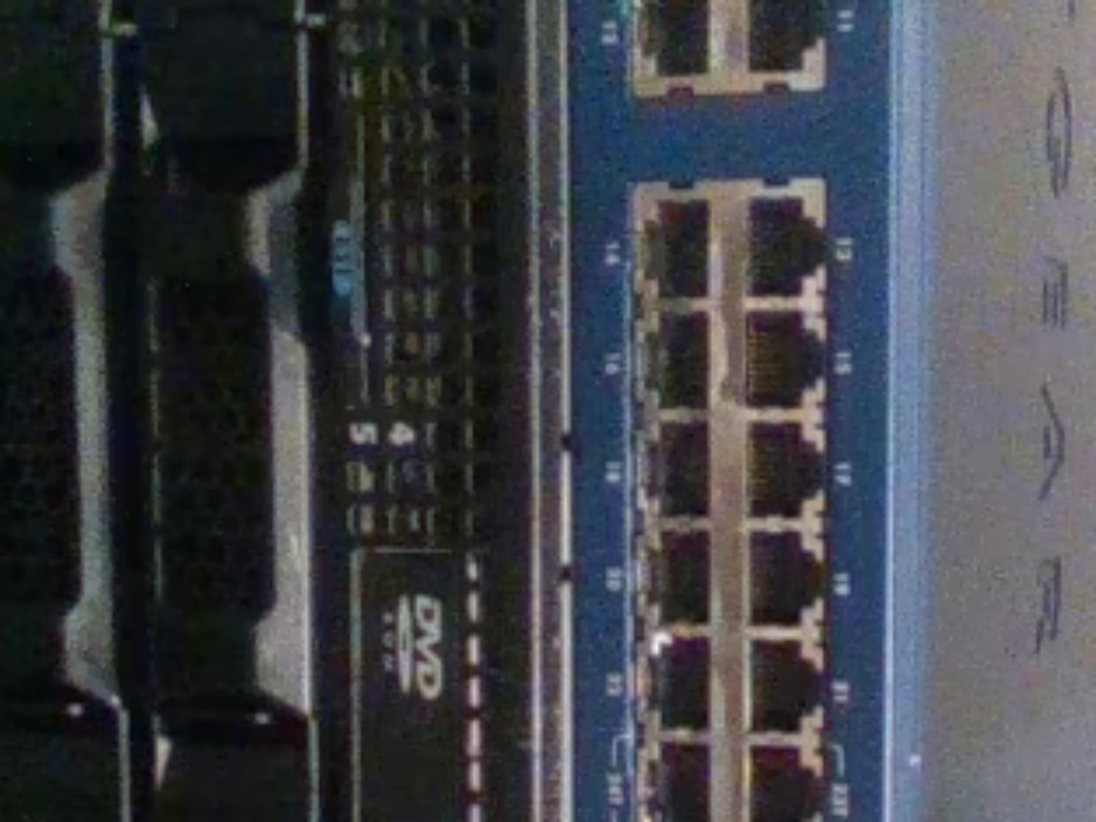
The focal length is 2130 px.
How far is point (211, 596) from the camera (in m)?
0.280
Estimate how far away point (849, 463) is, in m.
0.271
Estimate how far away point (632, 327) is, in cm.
27.6
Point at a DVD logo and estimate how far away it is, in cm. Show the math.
Location: (414, 610)
Endpoints: (420, 596), (420, 697)
Span in pixels = 697 − 596 = 101 px
Actual span ≈ 1.3 cm
Distance from the camera = focal length × actual span ÷ span in pixels = 2130 × 1.3 ÷ 101 = 27.4 cm
